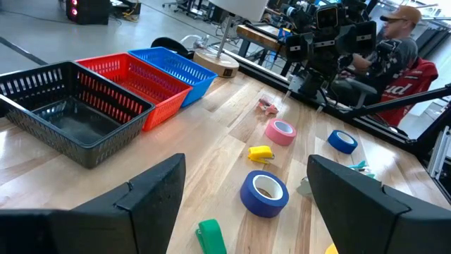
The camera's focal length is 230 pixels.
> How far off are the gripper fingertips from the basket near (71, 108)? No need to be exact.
13 inches.
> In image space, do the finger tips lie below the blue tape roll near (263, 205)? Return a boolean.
False.
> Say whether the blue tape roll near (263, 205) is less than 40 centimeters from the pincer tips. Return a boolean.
true
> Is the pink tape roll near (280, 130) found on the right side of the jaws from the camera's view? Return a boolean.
true
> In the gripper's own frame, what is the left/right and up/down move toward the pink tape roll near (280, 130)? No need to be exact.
Shift 4 inches right and 4 inches down.
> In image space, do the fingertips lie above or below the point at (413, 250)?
In the photo, the fingertips are above the point at (413, 250).
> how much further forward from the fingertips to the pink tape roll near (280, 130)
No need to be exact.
13 inches ahead.
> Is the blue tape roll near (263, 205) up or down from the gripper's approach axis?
It's down in the gripper's frame.
